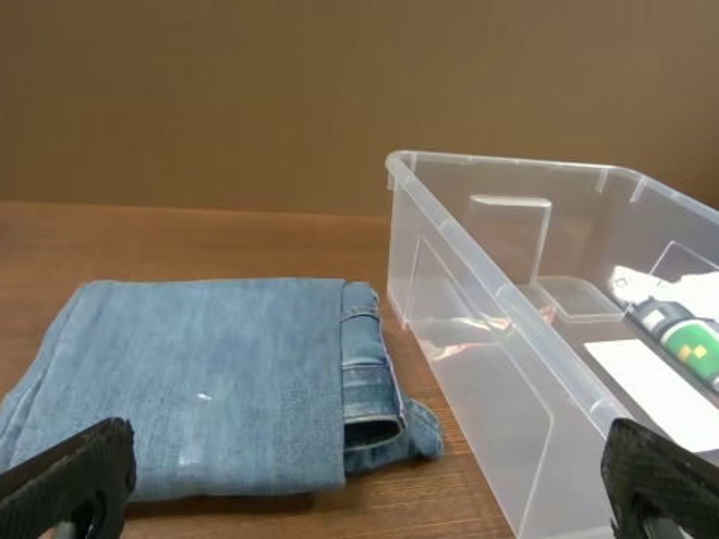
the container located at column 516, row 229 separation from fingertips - 17 inches.
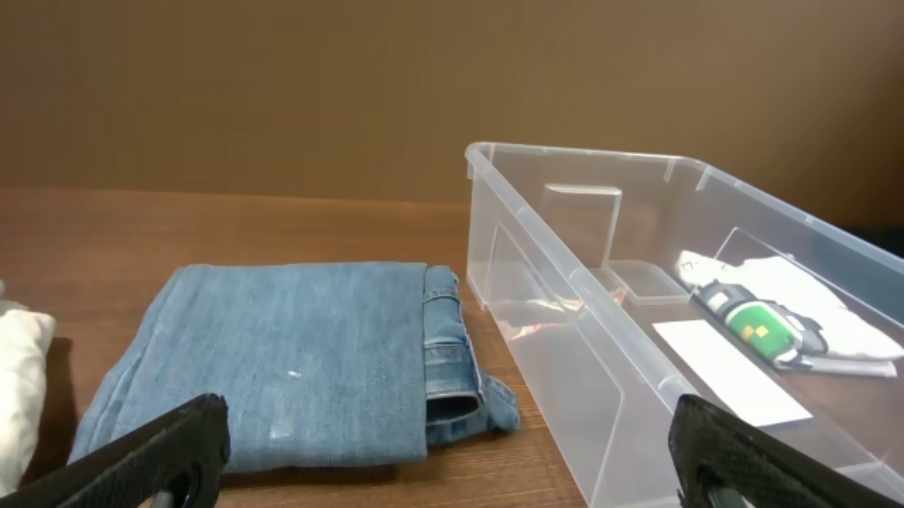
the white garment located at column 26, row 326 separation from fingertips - 14 inches.
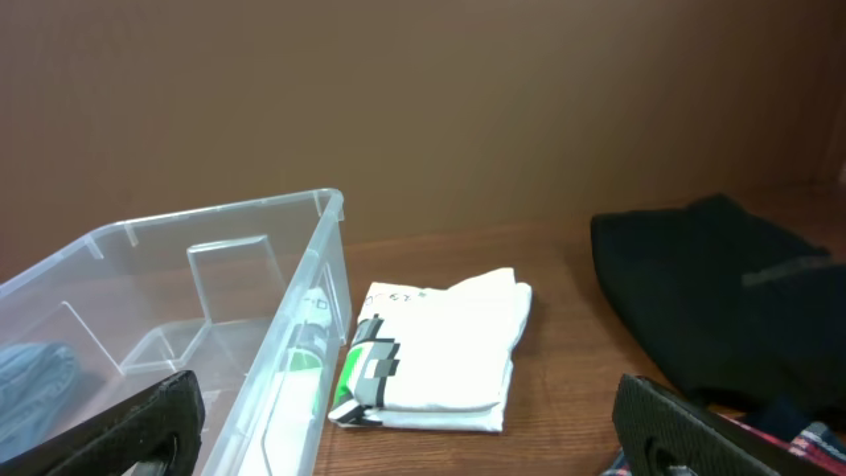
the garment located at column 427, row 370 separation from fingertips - 9 inches.
